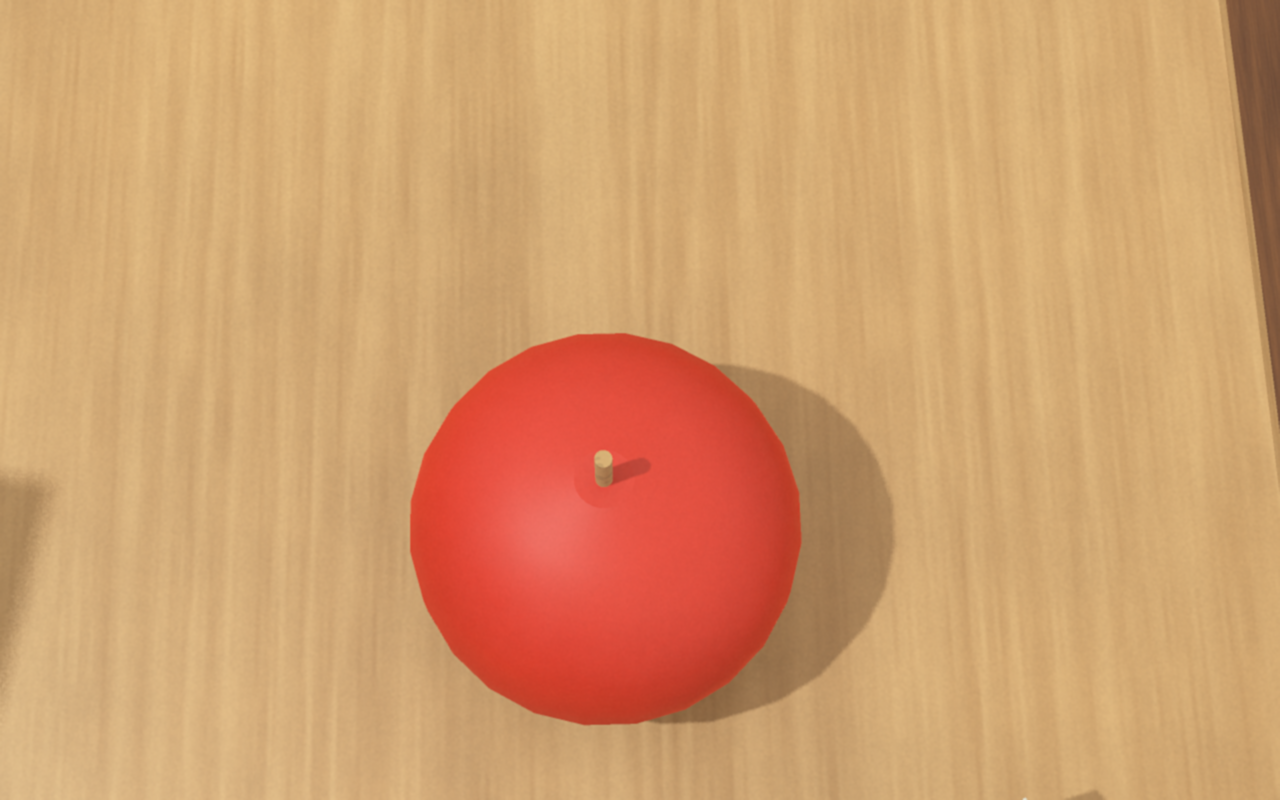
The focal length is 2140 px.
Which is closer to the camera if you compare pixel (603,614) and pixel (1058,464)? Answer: Pixel (603,614).
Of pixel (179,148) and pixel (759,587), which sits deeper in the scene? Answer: Pixel (179,148).
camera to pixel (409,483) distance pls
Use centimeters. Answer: 36.5cm.
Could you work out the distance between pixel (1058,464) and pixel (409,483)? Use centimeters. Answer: 11.1cm.
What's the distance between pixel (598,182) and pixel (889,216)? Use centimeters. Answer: 5.2cm.
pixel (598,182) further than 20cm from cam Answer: Yes.
